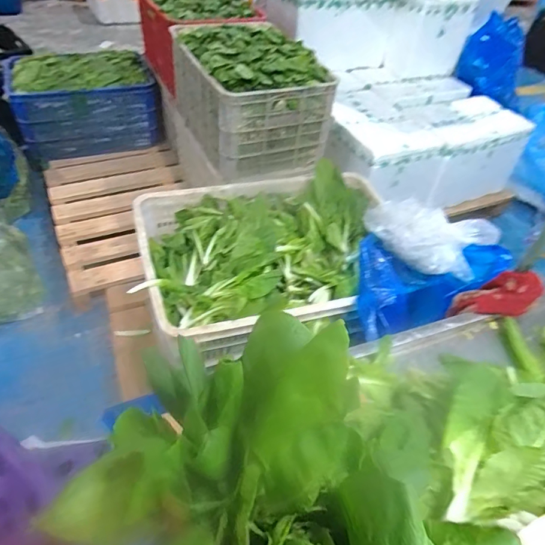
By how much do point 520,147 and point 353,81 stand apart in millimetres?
781

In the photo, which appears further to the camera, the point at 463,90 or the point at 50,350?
the point at 463,90

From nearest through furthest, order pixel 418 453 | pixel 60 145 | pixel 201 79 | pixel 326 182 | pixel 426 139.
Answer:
pixel 418 453 < pixel 326 182 < pixel 201 79 < pixel 426 139 < pixel 60 145

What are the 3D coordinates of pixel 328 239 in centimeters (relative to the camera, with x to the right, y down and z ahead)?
(12.8, -7.6, 97.4)

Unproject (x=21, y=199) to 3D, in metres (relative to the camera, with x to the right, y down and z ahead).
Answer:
(-1.032, -0.301, 1.756)

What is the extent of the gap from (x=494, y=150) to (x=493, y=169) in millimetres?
118

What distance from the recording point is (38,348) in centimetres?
142.6

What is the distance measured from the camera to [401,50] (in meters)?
2.011

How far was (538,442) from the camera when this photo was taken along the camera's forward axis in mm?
458

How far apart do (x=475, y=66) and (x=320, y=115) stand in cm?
120.2

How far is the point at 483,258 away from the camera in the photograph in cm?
89.7

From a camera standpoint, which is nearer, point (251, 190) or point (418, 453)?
point (418, 453)

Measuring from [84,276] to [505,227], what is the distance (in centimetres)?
189.6

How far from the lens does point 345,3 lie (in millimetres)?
1818

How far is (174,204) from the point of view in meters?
1.026

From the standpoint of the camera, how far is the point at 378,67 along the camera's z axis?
6.838ft

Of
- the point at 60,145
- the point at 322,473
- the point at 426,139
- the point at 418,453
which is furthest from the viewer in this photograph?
the point at 60,145

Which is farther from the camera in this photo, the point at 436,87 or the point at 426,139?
the point at 436,87

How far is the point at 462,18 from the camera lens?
193.6 cm

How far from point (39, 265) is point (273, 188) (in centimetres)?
105.8

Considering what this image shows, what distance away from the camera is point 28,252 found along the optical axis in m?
1.580

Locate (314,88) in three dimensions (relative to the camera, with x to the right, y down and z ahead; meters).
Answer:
(0.129, -0.569, 1.325)

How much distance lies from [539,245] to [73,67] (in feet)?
6.273
